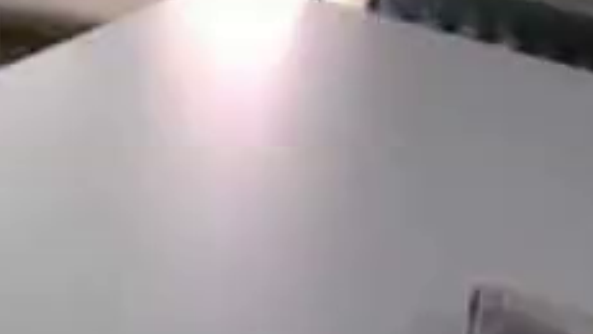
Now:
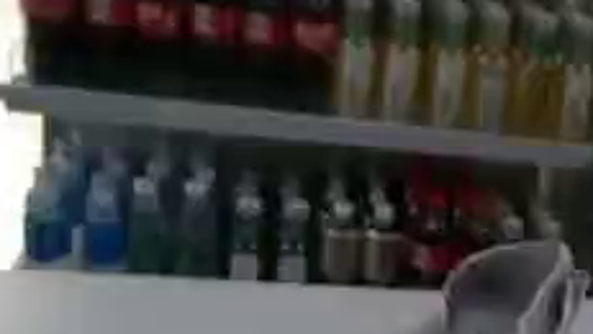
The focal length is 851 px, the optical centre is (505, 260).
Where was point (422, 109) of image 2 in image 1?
out of view
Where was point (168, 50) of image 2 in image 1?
out of view
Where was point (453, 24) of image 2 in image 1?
out of view
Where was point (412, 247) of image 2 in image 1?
out of view
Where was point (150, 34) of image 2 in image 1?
out of view
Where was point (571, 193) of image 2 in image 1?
out of view
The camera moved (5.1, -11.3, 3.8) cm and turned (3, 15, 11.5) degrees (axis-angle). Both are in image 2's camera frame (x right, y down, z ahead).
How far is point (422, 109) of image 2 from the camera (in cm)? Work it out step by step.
Match in image 1: out of view, so can't triangulate
Depth by eye ≈ 133.8 cm
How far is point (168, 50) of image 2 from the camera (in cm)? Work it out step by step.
Match in image 1: out of view, so can't triangulate
Depth by eye ≈ 121.9 cm
